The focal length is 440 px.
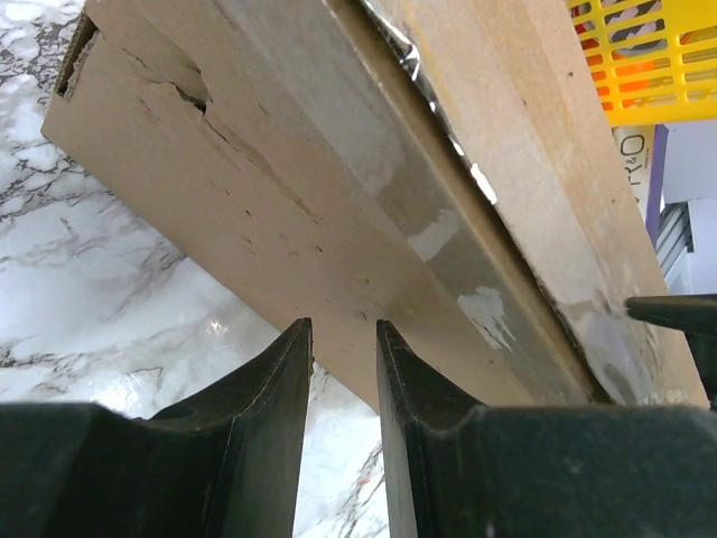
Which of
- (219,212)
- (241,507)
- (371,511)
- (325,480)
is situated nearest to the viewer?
(241,507)

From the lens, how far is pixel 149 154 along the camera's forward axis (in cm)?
14.1

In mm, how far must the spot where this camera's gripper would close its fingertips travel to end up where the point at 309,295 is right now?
28

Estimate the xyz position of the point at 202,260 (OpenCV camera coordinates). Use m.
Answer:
(-0.080, -0.007, 0.221)

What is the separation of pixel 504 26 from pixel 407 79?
0.027 m

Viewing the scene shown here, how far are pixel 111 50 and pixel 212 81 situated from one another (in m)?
0.034

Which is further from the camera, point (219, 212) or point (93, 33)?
point (219, 212)

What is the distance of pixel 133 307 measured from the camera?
8.43 inches

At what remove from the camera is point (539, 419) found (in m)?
0.033

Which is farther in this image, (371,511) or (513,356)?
(371,511)

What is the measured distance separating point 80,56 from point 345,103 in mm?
86

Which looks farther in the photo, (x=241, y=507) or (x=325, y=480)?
(x=325, y=480)

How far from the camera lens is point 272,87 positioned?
7.8 centimetres

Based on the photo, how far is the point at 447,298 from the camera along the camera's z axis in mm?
106

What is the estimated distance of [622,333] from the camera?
0.377ft

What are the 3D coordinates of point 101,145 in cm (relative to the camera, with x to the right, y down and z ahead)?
(-9.4, -4.7, 15.7)

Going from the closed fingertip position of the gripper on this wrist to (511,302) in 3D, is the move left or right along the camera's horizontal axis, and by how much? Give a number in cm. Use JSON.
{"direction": "right", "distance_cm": 3.7}

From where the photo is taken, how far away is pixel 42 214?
18.9cm

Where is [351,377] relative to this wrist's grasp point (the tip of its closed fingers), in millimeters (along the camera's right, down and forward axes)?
(0, 40, 104)

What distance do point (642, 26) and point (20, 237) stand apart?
17.51 inches

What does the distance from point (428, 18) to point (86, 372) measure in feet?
0.699

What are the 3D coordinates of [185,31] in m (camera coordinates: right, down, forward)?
(-0.032, -0.044, 0.080)

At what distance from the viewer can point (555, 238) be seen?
90mm

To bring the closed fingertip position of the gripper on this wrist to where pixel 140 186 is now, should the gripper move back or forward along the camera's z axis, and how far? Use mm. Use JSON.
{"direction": "forward", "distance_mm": 25}

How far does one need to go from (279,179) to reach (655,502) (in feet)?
0.307

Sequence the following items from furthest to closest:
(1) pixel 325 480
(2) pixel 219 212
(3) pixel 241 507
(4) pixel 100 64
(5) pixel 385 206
(1) pixel 325 480 > (2) pixel 219 212 > (4) pixel 100 64 > (5) pixel 385 206 > (3) pixel 241 507

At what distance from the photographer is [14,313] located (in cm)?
18.5
